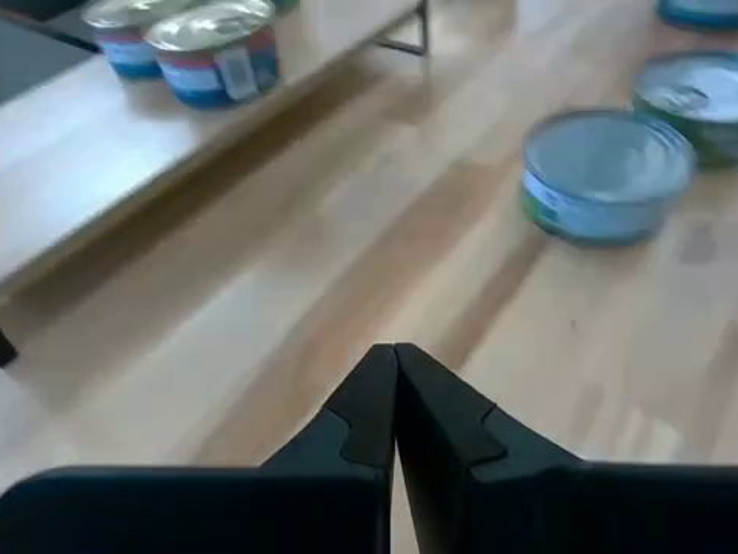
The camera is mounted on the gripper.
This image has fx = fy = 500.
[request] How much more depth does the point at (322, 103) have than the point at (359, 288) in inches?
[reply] about 5.2 in
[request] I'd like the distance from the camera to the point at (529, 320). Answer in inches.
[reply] about 9.7 in
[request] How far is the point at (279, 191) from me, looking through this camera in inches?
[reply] about 13.3 in
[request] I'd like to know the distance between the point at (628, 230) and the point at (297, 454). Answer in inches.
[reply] about 9.8 in
